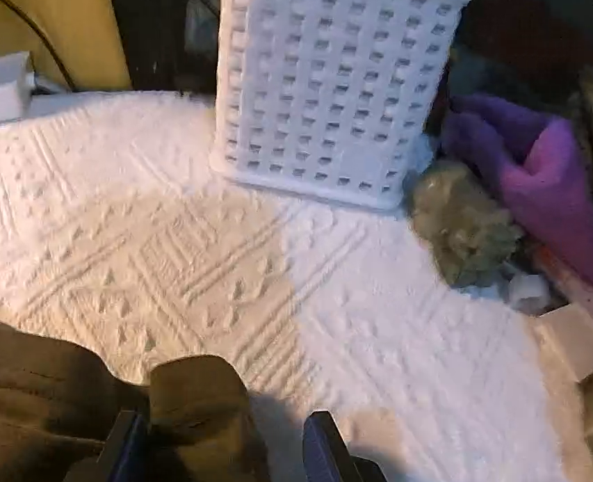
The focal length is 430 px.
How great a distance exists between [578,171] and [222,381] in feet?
0.58

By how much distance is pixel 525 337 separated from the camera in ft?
0.56

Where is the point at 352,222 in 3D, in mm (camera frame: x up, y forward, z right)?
(9, 203, 27)

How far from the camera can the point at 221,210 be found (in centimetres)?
19.3

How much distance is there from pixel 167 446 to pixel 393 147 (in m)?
0.15

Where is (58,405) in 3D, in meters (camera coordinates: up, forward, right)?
(-0.044, 0.099, -0.066)

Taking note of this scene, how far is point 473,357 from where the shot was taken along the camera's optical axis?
0.16m

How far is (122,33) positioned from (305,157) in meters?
0.15

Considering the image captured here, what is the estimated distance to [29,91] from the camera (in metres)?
0.24

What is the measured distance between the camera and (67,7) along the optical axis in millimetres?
210

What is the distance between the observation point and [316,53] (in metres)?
0.16

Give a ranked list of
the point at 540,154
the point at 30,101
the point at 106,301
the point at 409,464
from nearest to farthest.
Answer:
the point at 409,464, the point at 106,301, the point at 540,154, the point at 30,101

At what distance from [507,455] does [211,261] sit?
139 mm

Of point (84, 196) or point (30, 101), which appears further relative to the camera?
point (30, 101)

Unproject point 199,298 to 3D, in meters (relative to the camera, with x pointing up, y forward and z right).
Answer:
(-0.021, 0.157, -0.036)

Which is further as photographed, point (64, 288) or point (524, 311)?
point (524, 311)

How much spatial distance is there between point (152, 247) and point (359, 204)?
100 mm

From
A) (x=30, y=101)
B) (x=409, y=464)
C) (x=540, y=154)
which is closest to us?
(x=409, y=464)

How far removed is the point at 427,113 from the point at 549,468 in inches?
6.07

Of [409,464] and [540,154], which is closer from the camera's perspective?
[409,464]

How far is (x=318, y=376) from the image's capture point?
142mm

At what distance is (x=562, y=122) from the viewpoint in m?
0.17

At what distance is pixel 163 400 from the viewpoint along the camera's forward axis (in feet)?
0.37
